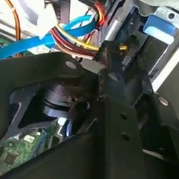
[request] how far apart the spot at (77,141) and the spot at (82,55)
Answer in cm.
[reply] About 8.4 centimeters, straight-line.
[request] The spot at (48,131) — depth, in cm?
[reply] The spot at (48,131) sits about 37.0 centimeters away.
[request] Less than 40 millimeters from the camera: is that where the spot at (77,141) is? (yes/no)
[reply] no
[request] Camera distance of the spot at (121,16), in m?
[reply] Close to 0.156 meters.
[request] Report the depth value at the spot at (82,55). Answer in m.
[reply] It's about 0.158 meters away.
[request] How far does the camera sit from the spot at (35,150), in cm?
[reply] That's 40.1 centimeters.
